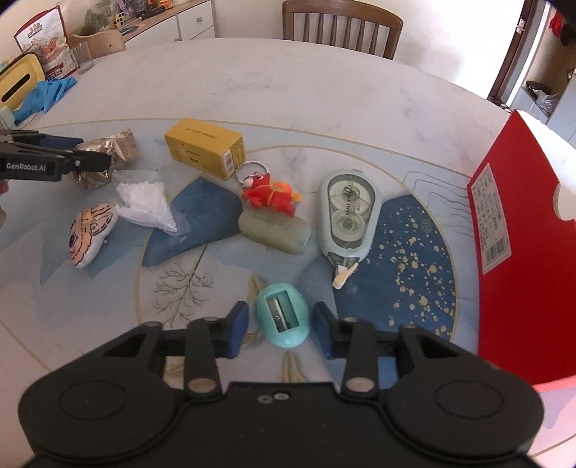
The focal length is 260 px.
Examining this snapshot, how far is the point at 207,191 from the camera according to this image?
0.728 ft

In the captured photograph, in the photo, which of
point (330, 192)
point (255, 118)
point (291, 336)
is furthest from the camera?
point (255, 118)

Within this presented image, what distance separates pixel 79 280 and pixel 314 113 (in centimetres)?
29.4

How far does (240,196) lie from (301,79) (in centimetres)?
22.8

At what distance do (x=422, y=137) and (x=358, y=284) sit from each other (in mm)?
213

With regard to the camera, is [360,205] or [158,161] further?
[158,161]

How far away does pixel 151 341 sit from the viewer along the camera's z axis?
0.075 meters

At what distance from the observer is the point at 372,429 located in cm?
4.4

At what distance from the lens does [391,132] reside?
272 mm

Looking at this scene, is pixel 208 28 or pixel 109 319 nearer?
pixel 109 319

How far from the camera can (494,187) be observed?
0.178 m

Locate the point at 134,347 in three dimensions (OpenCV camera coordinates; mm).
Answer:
(-50, 33, 77)

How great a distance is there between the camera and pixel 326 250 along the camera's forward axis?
0.184m

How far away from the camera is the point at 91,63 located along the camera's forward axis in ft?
1.384

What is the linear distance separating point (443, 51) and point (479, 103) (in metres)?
0.763

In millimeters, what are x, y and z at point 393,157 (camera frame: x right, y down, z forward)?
(113, -93, 251)

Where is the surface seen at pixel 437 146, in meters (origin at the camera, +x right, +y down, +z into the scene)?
(0.184, -0.121, 0.267)

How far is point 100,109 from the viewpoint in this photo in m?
0.308

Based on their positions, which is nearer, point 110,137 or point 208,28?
point 110,137

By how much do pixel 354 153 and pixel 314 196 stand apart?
73 millimetres

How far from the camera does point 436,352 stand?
2.90 inches

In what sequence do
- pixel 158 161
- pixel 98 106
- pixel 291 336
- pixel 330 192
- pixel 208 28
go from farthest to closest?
pixel 208 28 > pixel 98 106 > pixel 158 161 > pixel 330 192 > pixel 291 336

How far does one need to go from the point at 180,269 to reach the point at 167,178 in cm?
9.7
